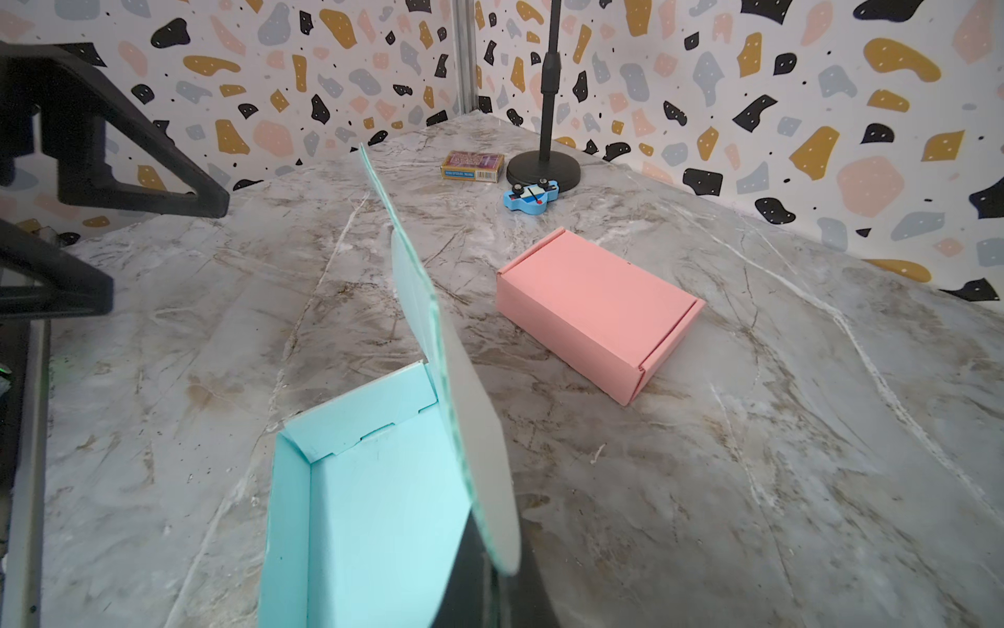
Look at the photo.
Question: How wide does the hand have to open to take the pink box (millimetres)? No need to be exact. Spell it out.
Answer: one hundred eight millimetres

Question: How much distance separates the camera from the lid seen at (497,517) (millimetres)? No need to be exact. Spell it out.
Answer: seventy-five millimetres

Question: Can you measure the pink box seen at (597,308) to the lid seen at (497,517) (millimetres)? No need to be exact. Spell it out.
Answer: two hundred forty-two millimetres

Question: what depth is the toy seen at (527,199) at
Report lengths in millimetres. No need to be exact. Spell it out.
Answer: four hundred seventy-two millimetres

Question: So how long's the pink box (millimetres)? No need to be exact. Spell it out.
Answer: one hundred fifty-six millimetres

